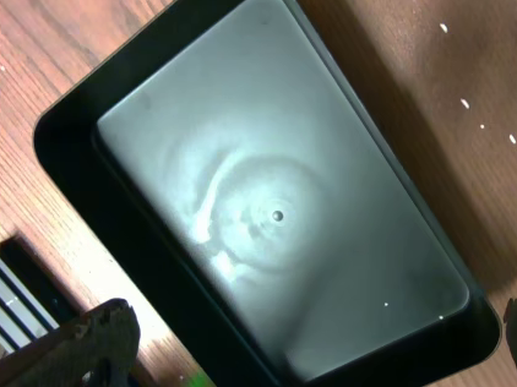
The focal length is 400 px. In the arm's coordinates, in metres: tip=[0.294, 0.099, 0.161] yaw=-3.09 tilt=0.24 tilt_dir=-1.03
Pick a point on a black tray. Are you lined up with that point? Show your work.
Black tray: pixel (218, 159)
Spot straight below the gripper: (346, 166)
Gap right in the image ≈ -0.087 m
Gap up in the image ≈ 0.001 m
Image right, in the arm's axes = (cos(yaw), sin(yaw)) = (cos(-3.09), sin(-3.09)) = (-0.999, -0.052)
Image up, in the arm's axes = (-sin(yaw), cos(yaw)) = (0.052, -0.999)
Move = gap right × image right + gap up × image up = -0.087 × (-0.999, -0.052) + 0.001 × (0.052, -0.999) = (0.087, 0.004) m
Target = tip + move = (0.294, 0.099) + (0.087, 0.004) = (0.381, 0.103) m
Length of the move = √(0.087² + 0.004²) = 0.087 m
Lined up (within 0.02 m)? 0.087 ≥ 0.02, so no
